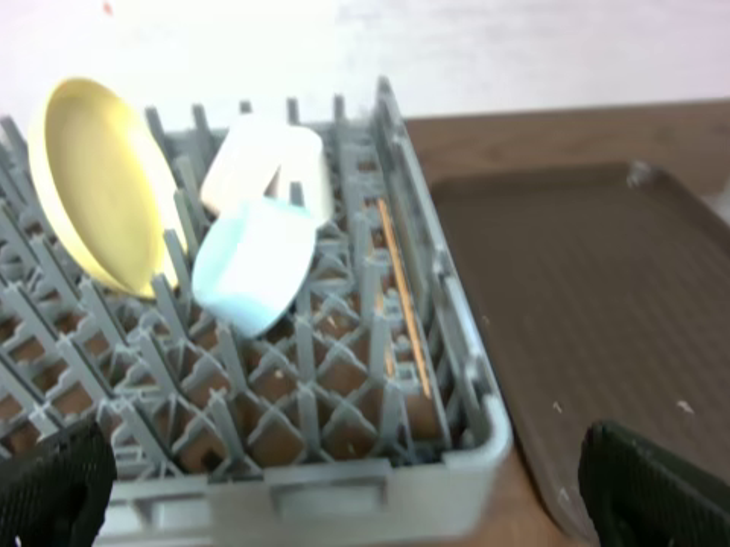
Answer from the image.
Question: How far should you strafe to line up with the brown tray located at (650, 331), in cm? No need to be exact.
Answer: right by 27 centimeters

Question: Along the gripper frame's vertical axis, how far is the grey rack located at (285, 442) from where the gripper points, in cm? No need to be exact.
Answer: down by 20 centimeters

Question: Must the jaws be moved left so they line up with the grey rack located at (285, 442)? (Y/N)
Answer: Y

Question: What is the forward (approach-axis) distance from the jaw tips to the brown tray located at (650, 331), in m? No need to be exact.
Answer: 0.29 meters

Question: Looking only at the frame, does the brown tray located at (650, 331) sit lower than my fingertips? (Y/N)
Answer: N

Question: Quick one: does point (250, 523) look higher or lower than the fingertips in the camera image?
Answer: lower

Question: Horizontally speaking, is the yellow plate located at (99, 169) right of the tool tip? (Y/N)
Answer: N

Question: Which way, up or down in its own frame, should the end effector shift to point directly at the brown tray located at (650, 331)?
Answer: down

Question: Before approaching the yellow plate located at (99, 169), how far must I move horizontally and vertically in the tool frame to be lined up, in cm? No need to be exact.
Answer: left by 20 centimeters, down by 3 centimeters

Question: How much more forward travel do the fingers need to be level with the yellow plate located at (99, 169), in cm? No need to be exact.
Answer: 34 centimeters

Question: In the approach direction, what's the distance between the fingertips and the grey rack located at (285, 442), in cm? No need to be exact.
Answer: 20 centimeters

